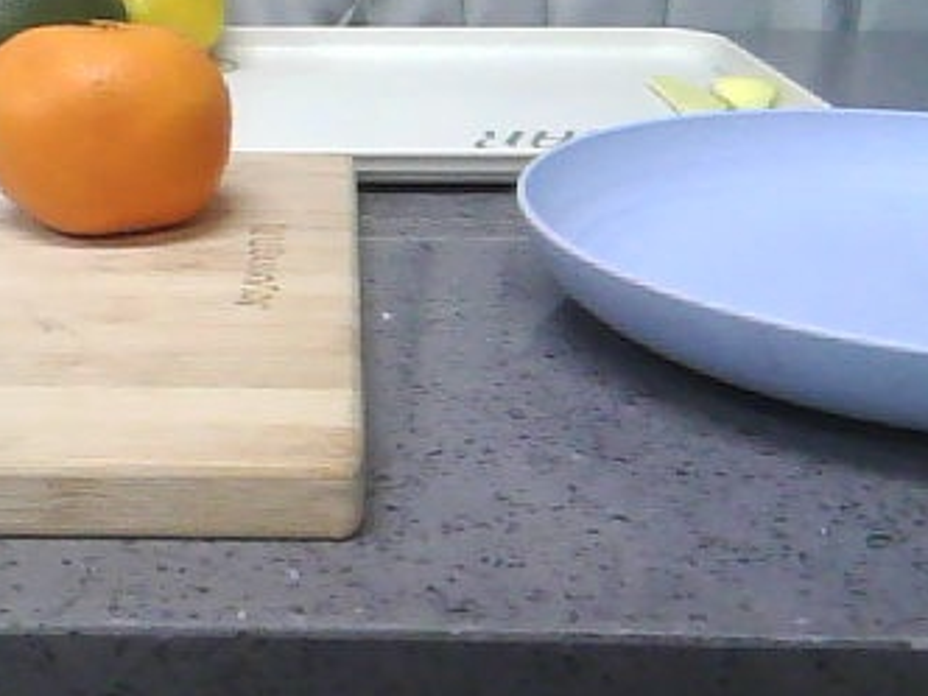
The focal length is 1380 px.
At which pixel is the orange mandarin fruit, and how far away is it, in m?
(76, 127), 0.367 m
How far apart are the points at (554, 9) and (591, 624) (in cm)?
65.2
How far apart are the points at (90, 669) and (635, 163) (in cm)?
28.0
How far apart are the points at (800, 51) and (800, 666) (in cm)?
68.0
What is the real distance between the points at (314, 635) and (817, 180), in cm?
30.4
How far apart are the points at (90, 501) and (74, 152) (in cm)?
13.6
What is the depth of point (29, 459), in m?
0.27
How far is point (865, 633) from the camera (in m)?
0.24
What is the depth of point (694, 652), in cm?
24.5
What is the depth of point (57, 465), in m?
0.27
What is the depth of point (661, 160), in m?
0.46
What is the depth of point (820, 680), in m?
0.25
